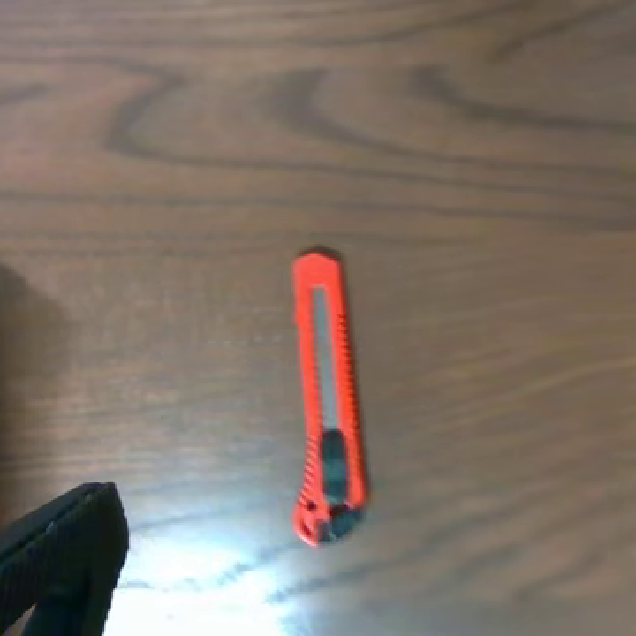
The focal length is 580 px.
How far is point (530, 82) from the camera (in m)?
0.309
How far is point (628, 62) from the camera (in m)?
0.309
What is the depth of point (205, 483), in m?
0.302
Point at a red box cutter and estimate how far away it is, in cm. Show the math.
Position in the image: (333, 497)
Endpoints: (330, 255), (330, 541)
Span in pixels = 541 - 255 = 286 px
Physical span: about 14.8 cm
Distance from the camera = focal length * physical span / span in pixels = 580 * 14.8 / 286 = 30.0 cm
